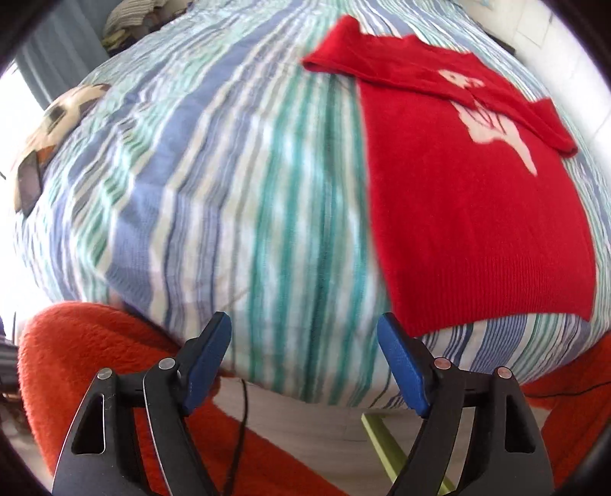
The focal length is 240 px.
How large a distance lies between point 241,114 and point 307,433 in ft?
2.168

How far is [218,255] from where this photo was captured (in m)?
0.155

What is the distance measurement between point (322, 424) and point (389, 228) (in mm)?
557

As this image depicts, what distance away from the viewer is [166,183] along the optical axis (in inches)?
7.06

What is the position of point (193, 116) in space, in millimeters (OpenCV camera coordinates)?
(-120, -153, 212)

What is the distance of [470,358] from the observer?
0.129 m

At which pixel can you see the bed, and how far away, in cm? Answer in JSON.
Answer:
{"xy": [236, 198], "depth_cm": 16.7}

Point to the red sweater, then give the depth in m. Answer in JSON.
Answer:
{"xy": [474, 213], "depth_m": 0.144}

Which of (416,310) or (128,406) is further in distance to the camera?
(416,310)

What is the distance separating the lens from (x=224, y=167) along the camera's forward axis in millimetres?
179

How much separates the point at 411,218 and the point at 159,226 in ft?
0.629

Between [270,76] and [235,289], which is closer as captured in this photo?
[235,289]

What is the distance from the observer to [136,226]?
16.7 centimetres

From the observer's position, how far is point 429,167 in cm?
16.1

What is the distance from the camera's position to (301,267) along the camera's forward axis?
0.149 metres

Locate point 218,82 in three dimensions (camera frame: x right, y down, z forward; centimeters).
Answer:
(-10.6, -22.3, 23.6)

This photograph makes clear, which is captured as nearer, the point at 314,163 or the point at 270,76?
the point at 314,163

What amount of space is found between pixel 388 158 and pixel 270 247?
0.383ft

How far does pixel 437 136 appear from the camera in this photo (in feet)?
0.567
